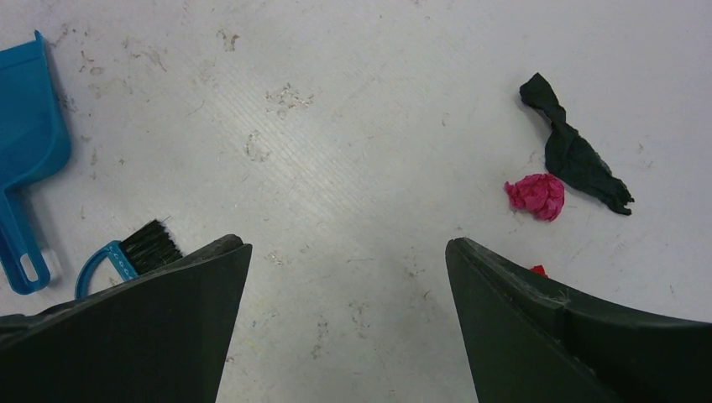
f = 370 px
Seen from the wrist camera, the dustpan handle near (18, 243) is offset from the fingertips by 23.4 cm to the left.
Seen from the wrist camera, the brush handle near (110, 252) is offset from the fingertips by 17.7 cm to the left.
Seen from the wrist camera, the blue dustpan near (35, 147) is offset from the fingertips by 23.7 cm to the left.
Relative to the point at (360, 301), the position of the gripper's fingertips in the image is higher.
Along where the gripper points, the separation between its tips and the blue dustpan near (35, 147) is 12.5 cm.
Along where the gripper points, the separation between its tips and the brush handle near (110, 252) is 6.1 cm.
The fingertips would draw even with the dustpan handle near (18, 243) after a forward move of 6.0 cm.
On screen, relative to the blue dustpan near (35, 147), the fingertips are lower.
